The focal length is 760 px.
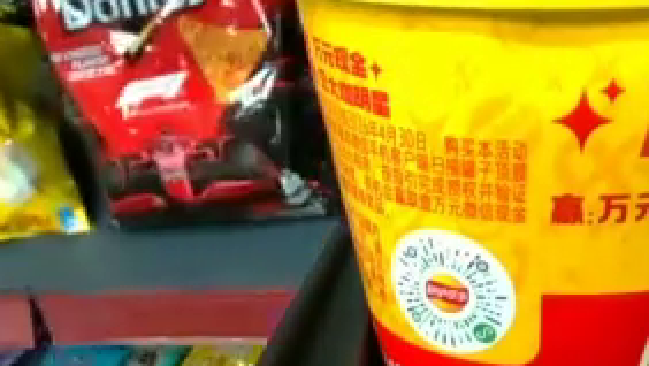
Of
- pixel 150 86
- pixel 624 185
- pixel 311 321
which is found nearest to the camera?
pixel 624 185

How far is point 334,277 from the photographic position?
10.3cm

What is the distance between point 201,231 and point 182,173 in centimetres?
5.6

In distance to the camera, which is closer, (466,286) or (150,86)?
(466,286)

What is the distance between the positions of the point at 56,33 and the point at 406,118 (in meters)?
0.541

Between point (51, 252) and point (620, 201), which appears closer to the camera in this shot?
point (620, 201)

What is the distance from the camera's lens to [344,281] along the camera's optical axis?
102 millimetres

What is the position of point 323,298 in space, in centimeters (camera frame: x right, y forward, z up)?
(0.0, 9.9, -1.5)

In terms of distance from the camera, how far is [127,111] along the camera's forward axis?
0.556 metres

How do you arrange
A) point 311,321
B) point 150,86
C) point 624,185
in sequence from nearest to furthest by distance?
point 624,185
point 311,321
point 150,86

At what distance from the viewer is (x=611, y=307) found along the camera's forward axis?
0.070 m

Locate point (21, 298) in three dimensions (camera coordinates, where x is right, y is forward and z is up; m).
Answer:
(-0.221, 0.625, -0.089)

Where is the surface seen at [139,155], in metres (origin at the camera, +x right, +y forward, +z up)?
(-0.120, 0.555, 0.017)

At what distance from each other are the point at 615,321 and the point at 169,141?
0.492 meters

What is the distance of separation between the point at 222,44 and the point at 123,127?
0.091 metres

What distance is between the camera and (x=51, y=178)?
646 mm

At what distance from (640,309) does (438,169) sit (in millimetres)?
25

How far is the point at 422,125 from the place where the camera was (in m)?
0.068

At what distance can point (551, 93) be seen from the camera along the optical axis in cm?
6.1

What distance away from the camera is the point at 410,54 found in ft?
0.214

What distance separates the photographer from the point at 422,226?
74mm

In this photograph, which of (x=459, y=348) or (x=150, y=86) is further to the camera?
(x=150, y=86)
